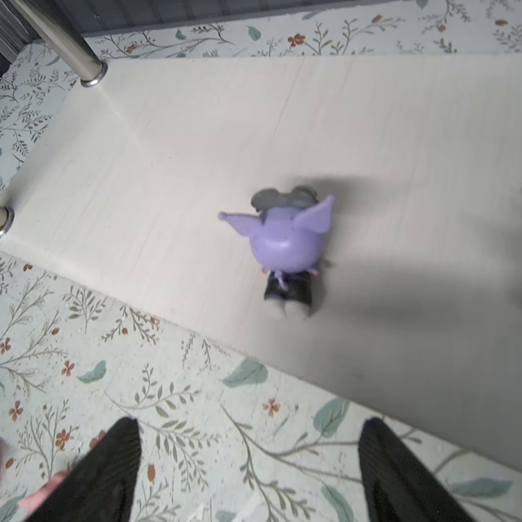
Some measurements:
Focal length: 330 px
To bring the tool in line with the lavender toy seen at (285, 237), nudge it right.
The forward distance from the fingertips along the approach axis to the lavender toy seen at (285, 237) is 0.07 m.
